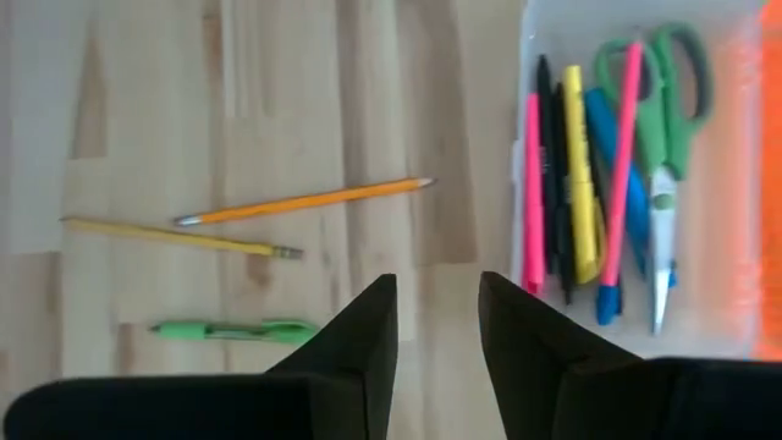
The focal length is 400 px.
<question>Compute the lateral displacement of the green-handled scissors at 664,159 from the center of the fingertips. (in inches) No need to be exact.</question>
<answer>6 inches right, more or less.</answer>
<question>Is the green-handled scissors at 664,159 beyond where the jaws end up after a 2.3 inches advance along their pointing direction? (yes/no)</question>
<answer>yes</answer>
